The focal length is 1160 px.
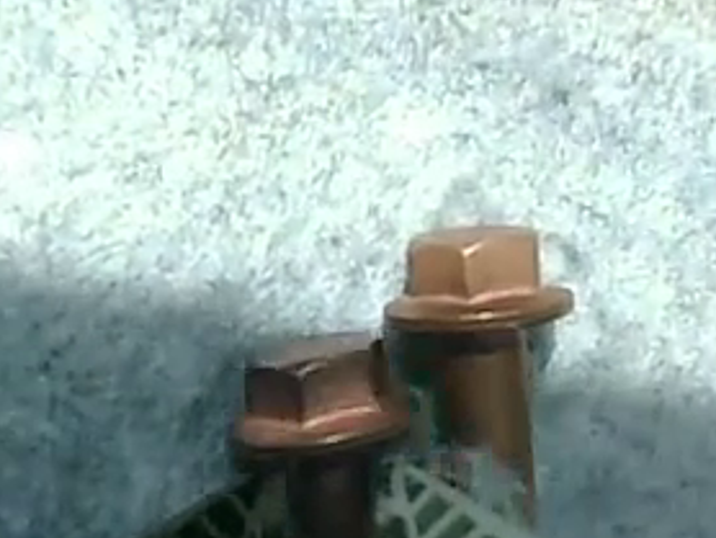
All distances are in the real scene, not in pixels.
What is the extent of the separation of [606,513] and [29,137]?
3.14 inches

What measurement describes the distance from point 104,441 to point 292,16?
52 mm

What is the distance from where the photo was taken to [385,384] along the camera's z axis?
12.0 centimetres

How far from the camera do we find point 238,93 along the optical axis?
130mm

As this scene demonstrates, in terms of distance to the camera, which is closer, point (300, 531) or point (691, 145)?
point (300, 531)

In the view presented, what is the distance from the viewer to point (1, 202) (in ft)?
0.405

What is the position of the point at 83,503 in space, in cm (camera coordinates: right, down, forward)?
(-3.0, 2.5, 12.4)

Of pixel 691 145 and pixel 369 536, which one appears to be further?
pixel 691 145

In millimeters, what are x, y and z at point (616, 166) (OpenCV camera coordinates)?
(31, -12, 141)

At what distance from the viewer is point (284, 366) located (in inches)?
4.56

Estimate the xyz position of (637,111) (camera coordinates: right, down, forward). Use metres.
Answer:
(0.034, -0.019, 0.142)

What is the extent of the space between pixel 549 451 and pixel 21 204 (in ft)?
0.219

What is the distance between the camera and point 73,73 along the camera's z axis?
126mm

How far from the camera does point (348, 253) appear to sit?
5.22 inches

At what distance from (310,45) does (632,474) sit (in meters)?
0.064

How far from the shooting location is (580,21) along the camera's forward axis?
0.140 metres

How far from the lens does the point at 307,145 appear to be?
0.132 meters

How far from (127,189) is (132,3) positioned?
20 millimetres

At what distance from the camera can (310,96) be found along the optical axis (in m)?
0.132

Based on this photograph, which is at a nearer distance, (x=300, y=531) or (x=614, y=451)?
(x=300, y=531)

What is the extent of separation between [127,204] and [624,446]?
0.215 feet
